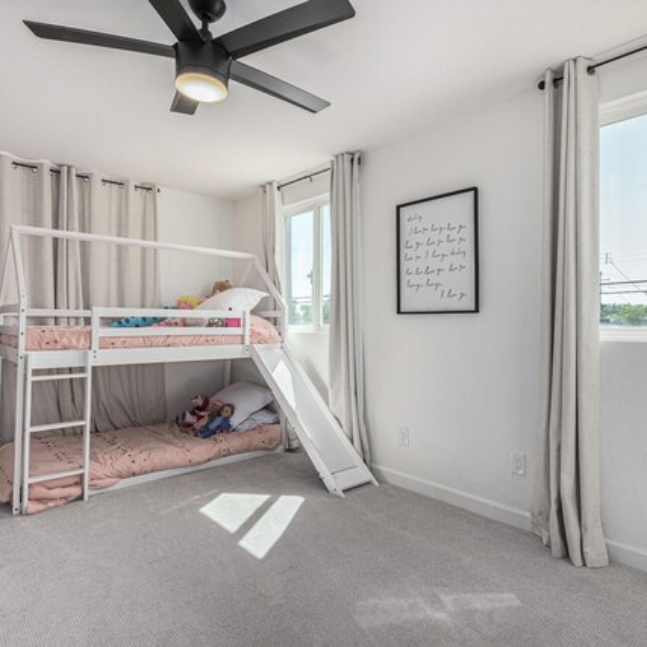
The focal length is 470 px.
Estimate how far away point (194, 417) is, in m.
3.865
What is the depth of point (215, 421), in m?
3.722
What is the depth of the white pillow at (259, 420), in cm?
394.5
